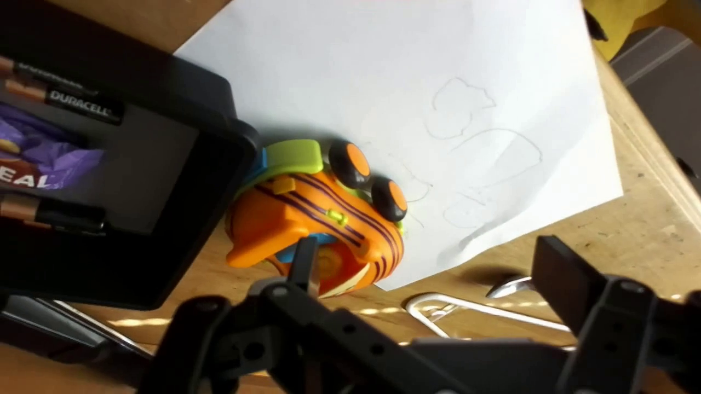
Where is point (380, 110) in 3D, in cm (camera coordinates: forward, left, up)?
(21.7, -1.5, 4.9)

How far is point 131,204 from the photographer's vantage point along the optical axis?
0.249 meters

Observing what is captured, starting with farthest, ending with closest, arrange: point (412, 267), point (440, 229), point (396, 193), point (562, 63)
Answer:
point (412, 267)
point (440, 229)
point (396, 193)
point (562, 63)

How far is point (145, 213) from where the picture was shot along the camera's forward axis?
10.14 inches

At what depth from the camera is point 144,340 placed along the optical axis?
416 mm

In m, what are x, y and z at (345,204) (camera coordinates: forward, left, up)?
(0.221, 0.004, -0.003)

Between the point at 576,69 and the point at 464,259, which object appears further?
the point at 464,259

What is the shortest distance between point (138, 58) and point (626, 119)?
274 mm

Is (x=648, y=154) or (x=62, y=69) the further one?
(x=648, y=154)

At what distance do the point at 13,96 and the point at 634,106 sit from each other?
13.20 inches

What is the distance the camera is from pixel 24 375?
37.1cm

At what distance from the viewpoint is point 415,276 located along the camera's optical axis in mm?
375

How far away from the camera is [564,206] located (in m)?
0.311

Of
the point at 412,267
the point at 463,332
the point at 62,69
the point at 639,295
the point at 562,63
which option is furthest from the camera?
the point at 463,332

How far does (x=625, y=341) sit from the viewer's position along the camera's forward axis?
8.7cm

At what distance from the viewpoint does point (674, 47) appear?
1.048 metres

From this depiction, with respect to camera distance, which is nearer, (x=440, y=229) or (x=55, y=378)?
(x=440, y=229)

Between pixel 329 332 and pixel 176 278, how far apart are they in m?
0.173

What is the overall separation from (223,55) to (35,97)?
81 millimetres

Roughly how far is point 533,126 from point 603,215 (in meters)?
0.144

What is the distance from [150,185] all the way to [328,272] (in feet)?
0.385

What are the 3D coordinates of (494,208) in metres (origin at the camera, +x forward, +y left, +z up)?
(0.301, -0.105, -0.006)

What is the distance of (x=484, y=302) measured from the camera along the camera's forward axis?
1.459 ft
